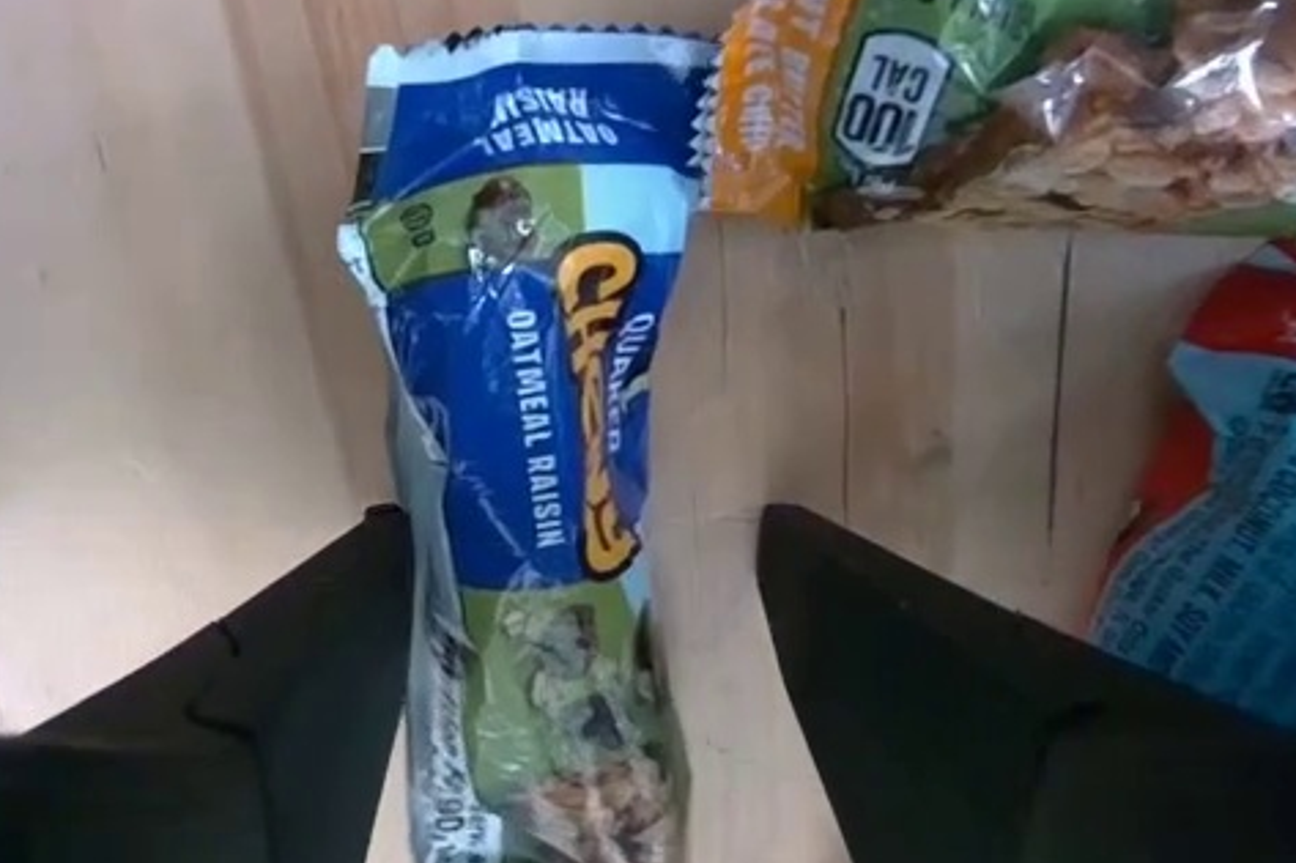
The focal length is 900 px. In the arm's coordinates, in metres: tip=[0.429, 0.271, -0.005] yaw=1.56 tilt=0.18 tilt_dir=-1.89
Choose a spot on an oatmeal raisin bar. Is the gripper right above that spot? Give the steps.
Oatmeal raisin bar: at (532, 434)
Spot straight below the gripper: (614, 550)
Error right in the image ≈ -0.005 m
Error up in the image ≈ 0.025 m
Image right, in the arm's axes = (cos(yaw), sin(yaw)) = (cos(1.56), sin(1.56)) = (0.011, 1.000)
Image up, in the arm's axes = (-sin(yaw), cos(yaw)) = (-1.000, 0.011)
Move = error right · image right + error up · image up = -0.005 · (0.011, 1.000) + 0.025 · (-1.000, 0.011) = (-0.025, -0.005) m
Goal = tip + move = (0.429, 0.271) + (-0.025, -0.005) = (0.404, 0.266) m
Length of the move = √((-0.025)² + (-0.005)²) = 0.025 m
Lined up (within 0.02 m)? 0.025 ≥ 0.02, so no
